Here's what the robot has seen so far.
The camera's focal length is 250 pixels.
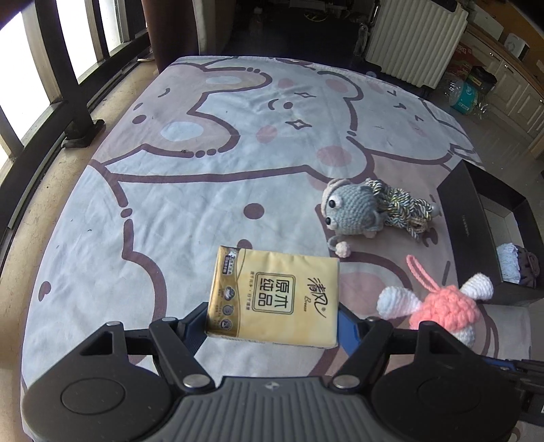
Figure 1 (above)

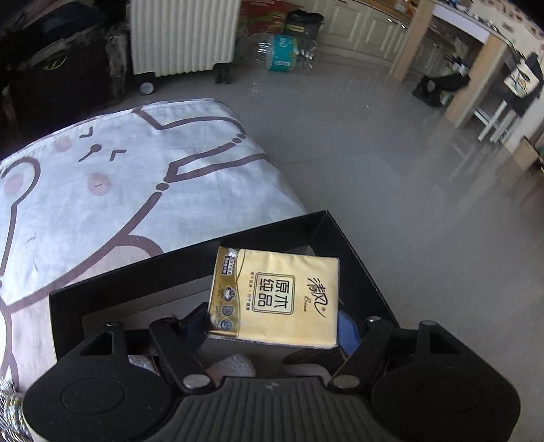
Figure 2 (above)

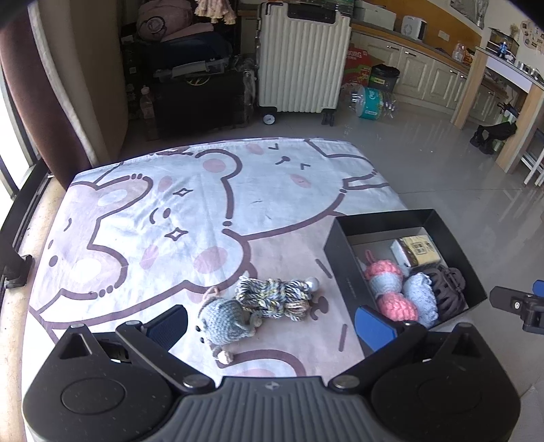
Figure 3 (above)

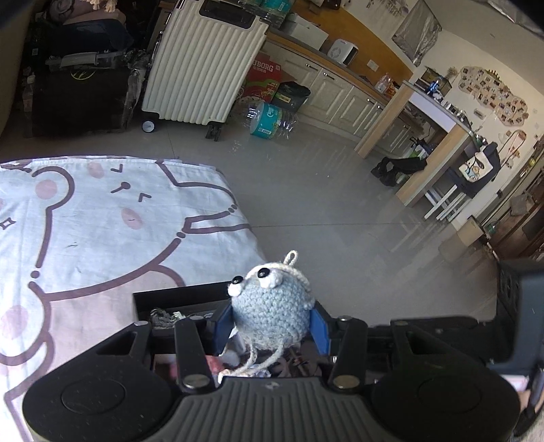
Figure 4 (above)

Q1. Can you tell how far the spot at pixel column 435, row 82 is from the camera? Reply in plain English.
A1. The range from the camera to the spot at pixel column 435, row 82 is 126.9 cm.

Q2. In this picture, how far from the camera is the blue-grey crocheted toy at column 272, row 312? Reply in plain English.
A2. The blue-grey crocheted toy at column 272, row 312 is at a depth of 12.6 cm.

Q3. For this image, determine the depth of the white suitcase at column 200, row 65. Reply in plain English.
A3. The white suitcase at column 200, row 65 sits 67.6 cm from the camera.

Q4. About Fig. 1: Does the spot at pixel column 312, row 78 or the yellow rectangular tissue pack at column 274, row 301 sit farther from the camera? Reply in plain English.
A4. Of the spot at pixel column 312, row 78 and the yellow rectangular tissue pack at column 274, row 301, the camera is farther from the spot at pixel column 312, row 78.

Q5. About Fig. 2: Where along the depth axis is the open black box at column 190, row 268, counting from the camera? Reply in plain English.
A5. The open black box at column 190, row 268 appears at a camera distance of 16.1 cm.

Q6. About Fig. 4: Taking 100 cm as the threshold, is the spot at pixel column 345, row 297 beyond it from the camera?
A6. no

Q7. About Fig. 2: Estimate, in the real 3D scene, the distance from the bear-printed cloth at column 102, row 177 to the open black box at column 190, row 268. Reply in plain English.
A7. distance from the bear-printed cloth at column 102, row 177 to the open black box at column 190, row 268 is roughly 19.2 cm

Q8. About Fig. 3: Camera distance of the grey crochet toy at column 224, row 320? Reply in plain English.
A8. The distance from the camera to the grey crochet toy at column 224, row 320 is 24.8 cm.

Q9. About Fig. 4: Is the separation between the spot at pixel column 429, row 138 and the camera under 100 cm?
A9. no

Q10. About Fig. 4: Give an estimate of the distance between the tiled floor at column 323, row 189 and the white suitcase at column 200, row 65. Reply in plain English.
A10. In the real scene, the tiled floor at column 323, row 189 and the white suitcase at column 200, row 65 are separated by 72.6 cm, point to point.

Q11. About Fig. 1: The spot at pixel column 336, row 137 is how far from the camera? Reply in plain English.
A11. Along the camera's viewing axis, the spot at pixel column 336, row 137 is 32.8 cm out.

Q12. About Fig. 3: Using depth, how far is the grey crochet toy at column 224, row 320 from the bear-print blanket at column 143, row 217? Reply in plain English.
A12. The grey crochet toy at column 224, row 320 and the bear-print blanket at column 143, row 217 sit about 25.4 cm from each other.

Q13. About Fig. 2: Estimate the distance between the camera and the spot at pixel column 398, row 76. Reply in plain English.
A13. From the lens, the spot at pixel column 398, row 76 is about 129.7 cm away.

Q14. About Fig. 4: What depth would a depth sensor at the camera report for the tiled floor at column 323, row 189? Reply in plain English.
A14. The distance from the camera to the tiled floor at column 323, row 189 is 108.6 cm.

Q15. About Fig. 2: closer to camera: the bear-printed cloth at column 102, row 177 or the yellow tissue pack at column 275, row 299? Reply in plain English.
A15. Between the bear-printed cloth at column 102, row 177 and the yellow tissue pack at column 275, row 299, the one closer to the camera is the yellow tissue pack.

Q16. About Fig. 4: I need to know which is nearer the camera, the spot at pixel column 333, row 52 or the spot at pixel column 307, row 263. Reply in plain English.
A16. Between the spot at pixel column 333, row 52 and the spot at pixel column 307, row 263, the one closer to the camera is the spot at pixel column 307, row 263.

